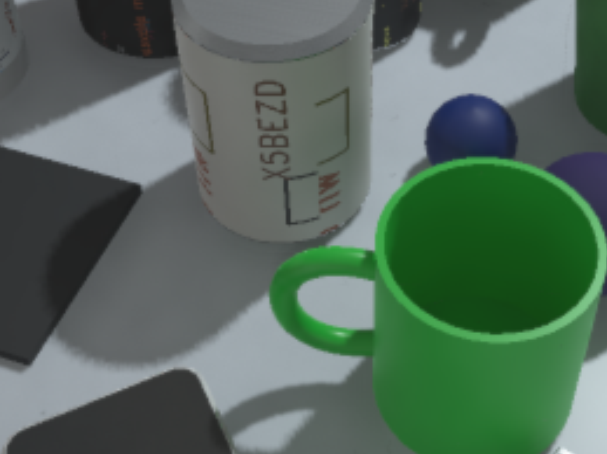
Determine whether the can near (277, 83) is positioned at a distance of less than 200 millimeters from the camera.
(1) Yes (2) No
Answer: (2)
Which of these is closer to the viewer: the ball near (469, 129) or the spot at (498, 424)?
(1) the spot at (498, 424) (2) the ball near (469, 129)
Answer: (1)
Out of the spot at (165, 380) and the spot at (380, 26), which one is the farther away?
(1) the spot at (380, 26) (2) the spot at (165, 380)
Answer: (1)
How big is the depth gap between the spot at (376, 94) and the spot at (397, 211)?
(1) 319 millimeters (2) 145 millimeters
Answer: (2)
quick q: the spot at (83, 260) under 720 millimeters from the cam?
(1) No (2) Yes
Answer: (2)
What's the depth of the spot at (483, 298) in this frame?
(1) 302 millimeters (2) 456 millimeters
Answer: (2)
